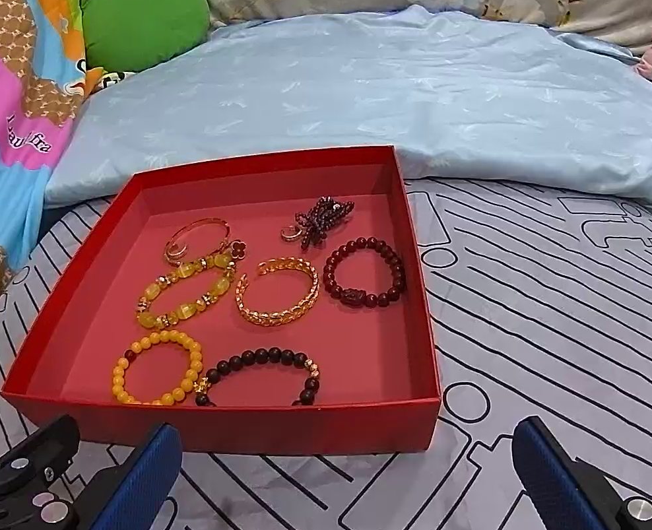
straight-line distance the spot at (607,365) to the folded pale-blue quilt @ (411,91): 39.3 cm.
camera-nearest of the spot at (472,20) and the folded pale-blue quilt @ (411,91): The folded pale-blue quilt @ (411,91).
camera-to-spot at (94,22) distance: 73.4 cm.
